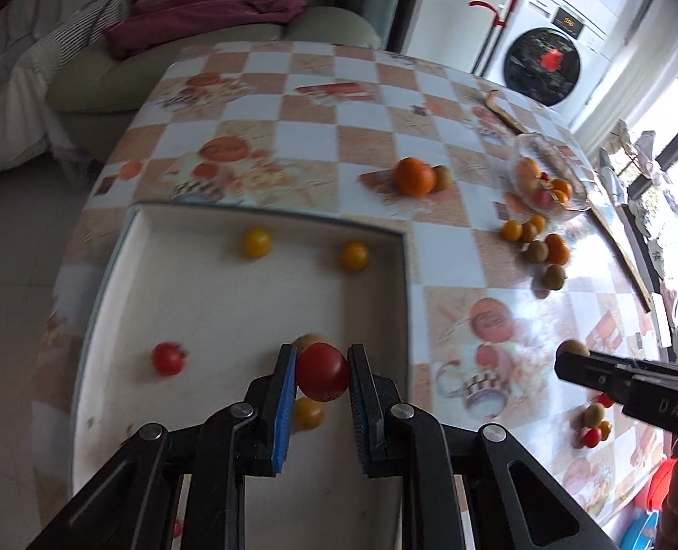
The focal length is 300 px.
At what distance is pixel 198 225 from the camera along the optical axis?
215 millimetres

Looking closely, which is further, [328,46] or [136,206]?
[328,46]

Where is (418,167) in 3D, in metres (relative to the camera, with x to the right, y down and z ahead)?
(0.074, -0.098, 0.256)

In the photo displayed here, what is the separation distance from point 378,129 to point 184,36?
690mm

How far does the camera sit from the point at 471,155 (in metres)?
0.332

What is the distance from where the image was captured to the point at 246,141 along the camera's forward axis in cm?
27.9

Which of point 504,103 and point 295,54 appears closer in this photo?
point 295,54

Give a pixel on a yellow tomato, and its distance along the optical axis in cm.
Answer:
(256,242), 20.9 cm

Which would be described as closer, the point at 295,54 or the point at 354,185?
the point at 354,185

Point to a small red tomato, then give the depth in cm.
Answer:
(168, 357), 16.0 cm

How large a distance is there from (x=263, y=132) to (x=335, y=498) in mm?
336

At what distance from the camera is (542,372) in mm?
224

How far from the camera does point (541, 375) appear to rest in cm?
22.2

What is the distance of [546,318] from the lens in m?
0.249

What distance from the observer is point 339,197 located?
265 millimetres

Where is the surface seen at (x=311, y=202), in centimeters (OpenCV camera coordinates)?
(-2.4, -6.4, 25.7)

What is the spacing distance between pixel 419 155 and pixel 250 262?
0.220 metres

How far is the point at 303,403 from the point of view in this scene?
167 millimetres

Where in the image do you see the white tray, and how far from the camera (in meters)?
(399, 284), 0.207 meters

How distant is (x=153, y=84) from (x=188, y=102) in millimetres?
453
